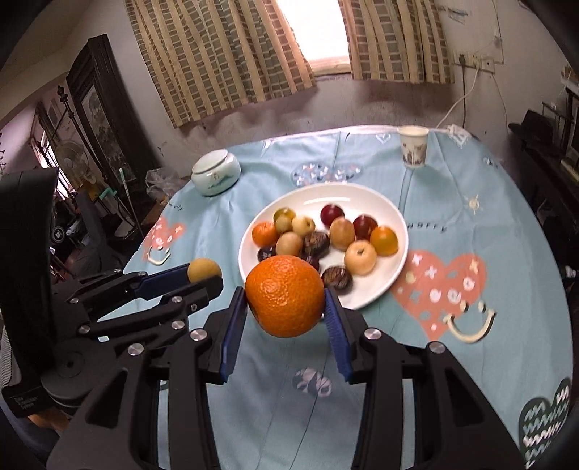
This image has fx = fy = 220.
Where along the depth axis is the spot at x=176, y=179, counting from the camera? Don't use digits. Forty-three inches.
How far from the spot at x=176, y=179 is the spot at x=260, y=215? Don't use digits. Thirty-seven inches.
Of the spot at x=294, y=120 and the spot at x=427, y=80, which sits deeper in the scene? The spot at x=294, y=120.
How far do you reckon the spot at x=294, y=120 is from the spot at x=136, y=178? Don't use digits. Forty-seven inches.
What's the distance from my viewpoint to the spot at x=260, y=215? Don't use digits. Fifteen inches.
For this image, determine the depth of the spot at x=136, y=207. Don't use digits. Sixty inches.
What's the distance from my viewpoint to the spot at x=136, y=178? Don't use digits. Fifty-three inches.
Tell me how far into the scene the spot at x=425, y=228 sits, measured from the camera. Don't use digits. Twelve inches.
